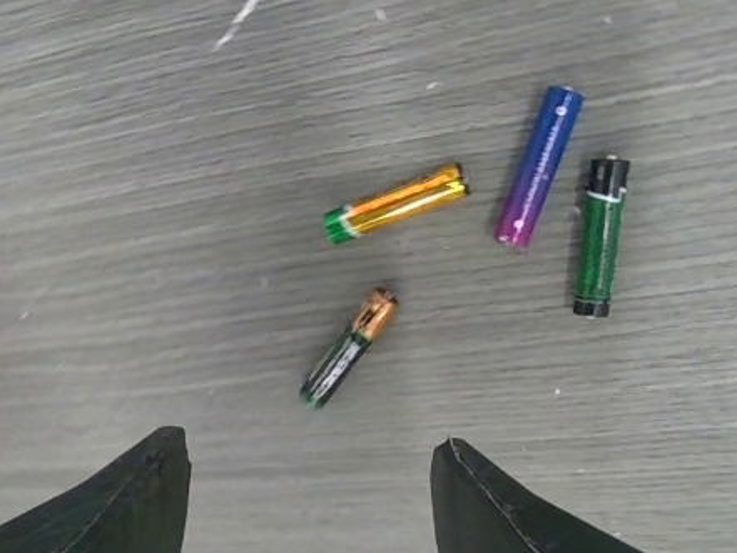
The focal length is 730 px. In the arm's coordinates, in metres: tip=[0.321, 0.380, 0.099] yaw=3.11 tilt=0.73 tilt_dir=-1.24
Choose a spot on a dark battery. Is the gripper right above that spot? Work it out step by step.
Dark battery: pixel (607, 186)
Going straight down, the gripper lands at: (394, 373)
Error right in the image: about 0.058 m
Error up in the image: about 0.057 m
Image right, in the arm's axes = (cos(yaw), sin(yaw)) = (cos(3.11), sin(3.11)) = (-1.000, 0.032)
Image up, in the arm's axes = (-sin(yaw), cos(yaw)) = (-0.032, -1.000)
Move = error right * image right + error up * image up = 0.058 * (-1.000, 0.032) + 0.057 * (-0.032, -1.000) = (-0.060, -0.055) m
New position = tip + move = (0.321, 0.380) + (-0.060, -0.055) = (0.261, 0.325) m
Length of the move = sqrt((-0.060)^2 + (-0.055)^2) = 0.081 m
Lined up (within 0.02 m)? 0.081 >= 0.02, so no
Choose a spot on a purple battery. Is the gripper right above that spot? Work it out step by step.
Purple battery: pixel (562, 102)
Going straight down, the gripper lands at: (394, 373)
Error right in the image: about 0.046 m
Error up in the image: about 0.078 m
Image right, in the arm's axes = (cos(yaw), sin(yaw)) = (cos(3.11), sin(3.11)) = (-1.000, 0.032)
Image up, in the arm's axes = (-sin(yaw), cos(yaw)) = (-0.032, -1.000)
Move = error right * image right + error up * image up = 0.046 * (-1.000, 0.032) + 0.078 * (-0.032, -1.000) = (-0.048, -0.077) m
New position = tip + move = (0.321, 0.380) + (-0.048, -0.077) = (0.273, 0.303) m
Length of the move = sqrt((-0.048)^2 + (-0.077)^2) = 0.091 m
Lined up (within 0.02 m)? 0.091 >= 0.02, so no
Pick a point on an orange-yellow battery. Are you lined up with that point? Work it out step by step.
Orange-yellow battery: pixel (440, 187)
Going straight down, the gripper lands at: (394, 373)
Error right in the image: about 0.014 m
Error up in the image: about 0.056 m
Image right, in the arm's axes = (cos(yaw), sin(yaw)) = (cos(3.11), sin(3.11)) = (-1.000, 0.032)
Image up, in the arm's axes = (-sin(yaw), cos(yaw)) = (-0.032, -1.000)
Move = error right * image right + error up * image up = 0.014 * (-1.000, 0.032) + 0.056 * (-0.032, -1.000) = (-0.016, -0.056) m
New position = tip + move = (0.321, 0.380) + (-0.016, -0.056) = (0.305, 0.324) m
Length of the move = sqrt((-0.016)^2 + (-0.056)^2) = 0.058 m
Lined up (within 0.02 m)? 0.058 >= 0.02, so no
